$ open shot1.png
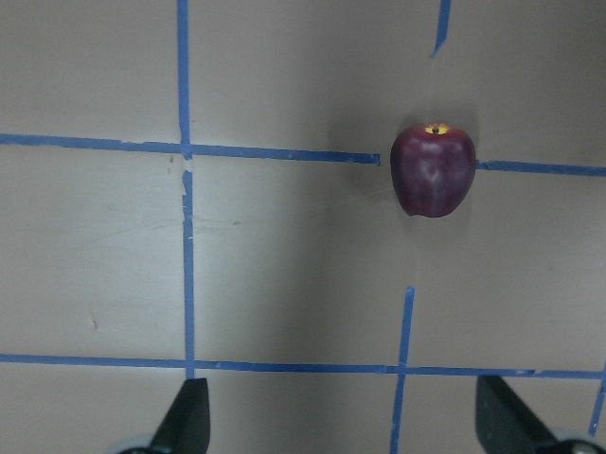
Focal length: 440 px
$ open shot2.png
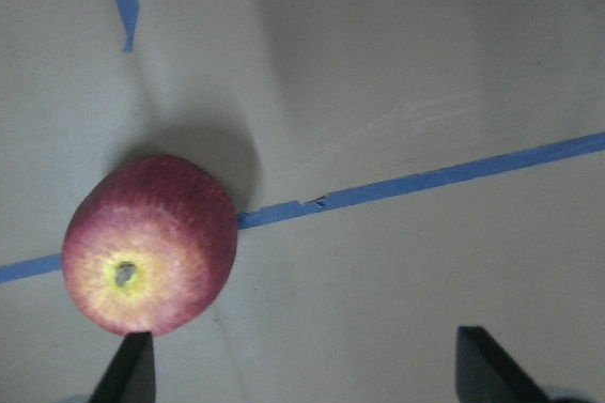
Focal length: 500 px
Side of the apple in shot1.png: right.
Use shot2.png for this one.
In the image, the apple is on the left.
